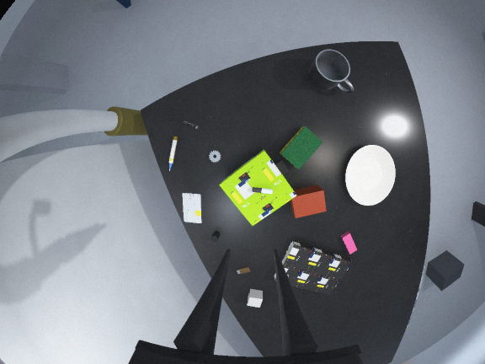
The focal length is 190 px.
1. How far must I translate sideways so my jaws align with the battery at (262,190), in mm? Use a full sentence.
The left/right displacement of the battery at (262,190) relative to the tool tip is 14 millimetres to the right.
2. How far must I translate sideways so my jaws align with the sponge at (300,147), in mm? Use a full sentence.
The left/right displacement of the sponge at (300,147) relative to the tool tip is 104 millimetres to the right.
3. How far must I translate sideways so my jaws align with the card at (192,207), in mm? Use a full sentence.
The left/right displacement of the card at (192,207) relative to the tool tip is 176 millimetres to the left.
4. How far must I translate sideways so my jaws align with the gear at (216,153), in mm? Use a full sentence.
The left/right displacement of the gear at (216,153) relative to the tool tip is 97 millimetres to the left.
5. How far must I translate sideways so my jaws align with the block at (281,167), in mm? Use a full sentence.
The left/right displacement of the block at (281,167) relative to the tool tip is 62 millimetres to the right.
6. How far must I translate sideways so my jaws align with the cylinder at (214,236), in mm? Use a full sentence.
The left/right displacement of the cylinder at (214,236) relative to the tool tip is 110 millimetres to the left.
